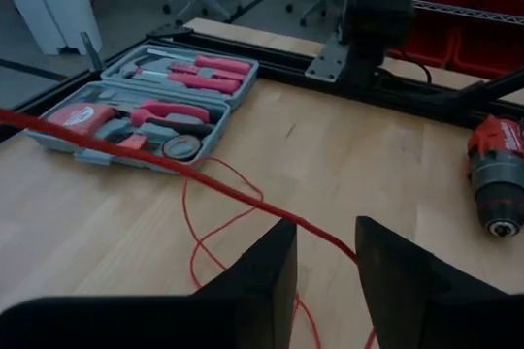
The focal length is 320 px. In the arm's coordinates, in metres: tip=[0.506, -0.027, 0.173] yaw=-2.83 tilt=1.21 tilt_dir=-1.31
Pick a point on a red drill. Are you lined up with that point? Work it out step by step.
Red drill: at (505, 174)
Where the gripper would land if lowered vertically: below the image
Offset right in the image ≈ 0.211 m
Offset up in the image ≈ 0.168 m
Image right, in the arm's axes = (cos(yaw), sin(yaw)) = (cos(-2.83), sin(-2.83)) = (-0.952, -0.307)
Image up, in the arm's axes = (-sin(yaw), cos(yaw)) = (0.307, -0.952)
Move = offset right * image right + offset up * image up = 0.211 * (-0.952, -0.307) + 0.168 * (0.307, -0.952) = (-0.149, -0.225) m
Goal = tip + move = (0.506, -0.027) + (-0.149, -0.225) = (0.357, -0.252) m
Length of the move = sqrt((-0.149)^2 + (-0.225)^2) = 0.270 m
Lined up (within 0.02 m)? 0.270 >= 0.02, so no
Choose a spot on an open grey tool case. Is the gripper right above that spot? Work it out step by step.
Open grey tool case: at (151, 108)
Where the gripper would land if lowered vertically: below the image
Offset right in the image ≈ -0.181 m
Offset up in the image ≈ 0.285 m
Image right, in the arm's axes = (cos(yaw), sin(yaw)) = (cos(-2.83), sin(-2.83)) = (-0.952, -0.307)
Image up, in the arm's axes = (-sin(yaw), cos(yaw)) = (0.307, -0.952)
Move = offset right * image right + offset up * image up = -0.181 * (-0.952, -0.307) + 0.285 * (0.307, -0.952) = (0.260, -0.216) m
Goal = tip + move = (0.506, -0.027) + (0.260, -0.216) = (0.766, -0.243) m
Length of the move = sqrt(0.260^2 + (-0.216)^2) = 0.338 m
Lined up (within 0.02 m)? 0.338 >= 0.02, so no
